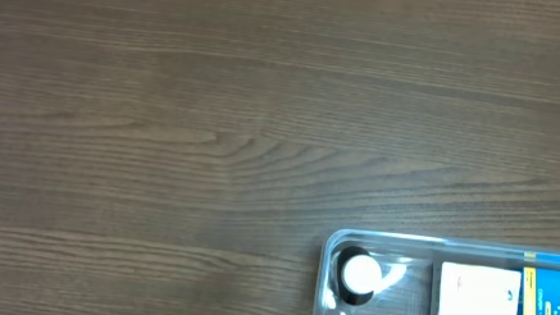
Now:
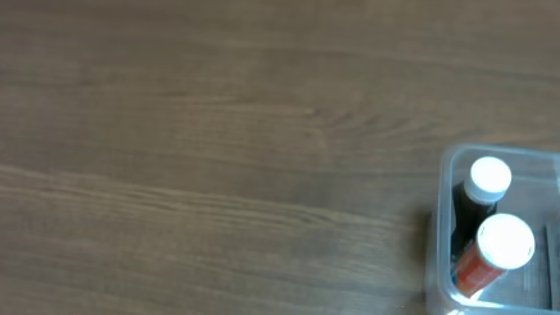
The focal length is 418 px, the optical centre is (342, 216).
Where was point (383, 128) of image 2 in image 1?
[287, 157]
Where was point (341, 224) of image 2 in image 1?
[242, 267]
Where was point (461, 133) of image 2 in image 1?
[366, 162]
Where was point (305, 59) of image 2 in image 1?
[205, 68]
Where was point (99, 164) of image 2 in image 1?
out of view
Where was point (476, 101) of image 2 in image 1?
[384, 123]
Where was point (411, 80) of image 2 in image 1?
[320, 96]
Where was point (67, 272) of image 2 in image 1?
out of view
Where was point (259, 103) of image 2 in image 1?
[155, 126]
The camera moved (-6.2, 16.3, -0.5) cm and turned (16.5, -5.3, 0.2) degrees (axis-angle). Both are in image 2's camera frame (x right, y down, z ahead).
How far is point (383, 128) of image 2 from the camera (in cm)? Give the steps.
In image 1: (287, 157)
Lens distortion: small
With the camera's turn undone = (287, 157) rotated by (-16.5, 5.3, -0.2) degrees = (326, 278)
Disparity in y = 278 − 128 = 150 px
Pixels from centre = 278 − 216 = 62 px
Depth = (focal length × move down − pixels from centre × move ahead) / disparity = (418 × 16.3 − 62 × (-0.5)) / 150 = (6813.4 − (-31)) / 150 = 6844.4 / 150 = 45.6 cm
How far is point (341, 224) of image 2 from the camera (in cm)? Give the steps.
In image 1: (242, 267)
Lens distortion: small
With the camera's turn undone = (242, 267) rotated by (-16.5, 5.3, -0.2) degrees = (276, 396)
Disparity in y = 396 − 224 = 172 px
Pixels from centre = 396 − 216 = 180 px
Depth = (focal length × move down − pixels from centre × move ahead) / disparity = (418 × 16.3 − 180 × (-0.5)) / 172 = (6813.4 − (-90)) / 172 = 6903.4 / 172 = 40.1 cm
